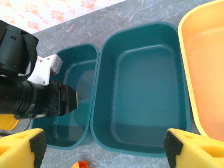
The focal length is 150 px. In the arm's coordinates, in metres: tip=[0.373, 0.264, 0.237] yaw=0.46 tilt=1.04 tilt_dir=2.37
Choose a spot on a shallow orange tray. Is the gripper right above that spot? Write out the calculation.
Shallow orange tray: pixel (206, 64)
Where the gripper would land: (159, 149)
Error right in the picture ≈ 0.101 m
Error up in the picture ≈ 0.142 m
Picture right, in the arm's axes = (cos(yaw), sin(yaw)) = (cos(0.46), sin(0.46)) = (0.896, 0.444)
Picture up, in the arm's axes = (-sin(yaw), cos(yaw)) = (-0.444, 0.896)
Move = error right × picture right + error up × picture up = 0.101 × (0.896, 0.444) + 0.142 × (-0.444, 0.896) = (0.027, 0.172) m
Target = tip + move = (0.373, 0.264) + (0.027, 0.172) = (0.400, 0.436) m
Length of the move = √(0.027² + 0.172²) = 0.174 m
Lined up (within 0.02 m)? 0.174 ≥ 0.02, so no
